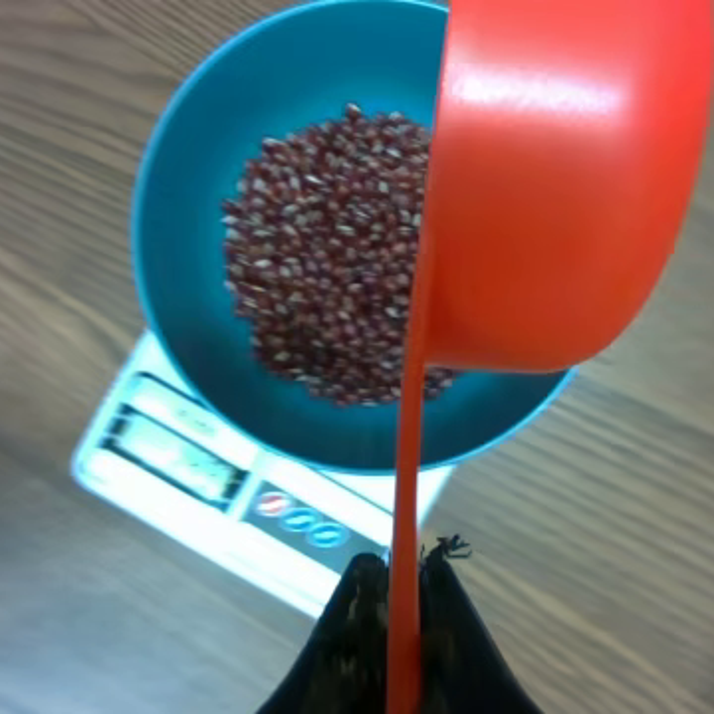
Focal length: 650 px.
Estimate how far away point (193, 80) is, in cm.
21.5
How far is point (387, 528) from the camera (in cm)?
29.8
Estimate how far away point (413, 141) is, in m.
0.27
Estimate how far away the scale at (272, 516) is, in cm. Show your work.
Physical size ≈ 13.5 cm
Opposite edges: (104, 401), (355, 552)
Size in the image = √((355 - 104)² + (552 - 401)²) = 293 px
Depth = focal length · physical size / size in the image = 650 · 13.5 / 293 = 29.9 cm
